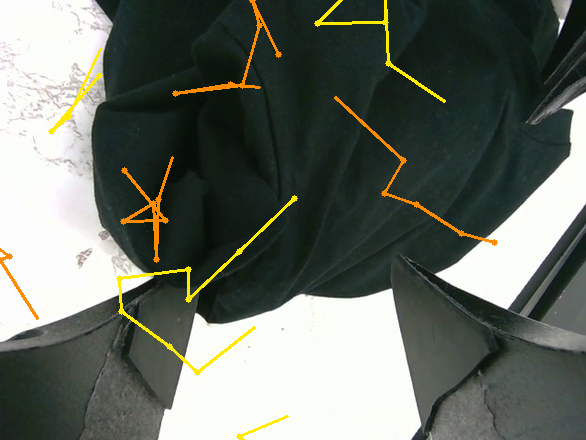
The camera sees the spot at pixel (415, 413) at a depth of 12.4 in.
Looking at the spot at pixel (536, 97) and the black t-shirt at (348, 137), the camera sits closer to the black t-shirt at (348, 137).
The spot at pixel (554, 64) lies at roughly 7.2 in from the camera.
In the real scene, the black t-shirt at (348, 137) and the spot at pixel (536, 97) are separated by 5.0 in, point to point.
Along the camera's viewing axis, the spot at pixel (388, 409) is 12.0 in out.
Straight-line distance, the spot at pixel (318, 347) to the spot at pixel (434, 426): 7.0 in.
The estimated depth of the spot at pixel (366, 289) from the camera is 10.1 in.
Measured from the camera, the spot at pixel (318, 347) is 10.8 in away.
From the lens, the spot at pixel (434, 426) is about 4.0 in away.
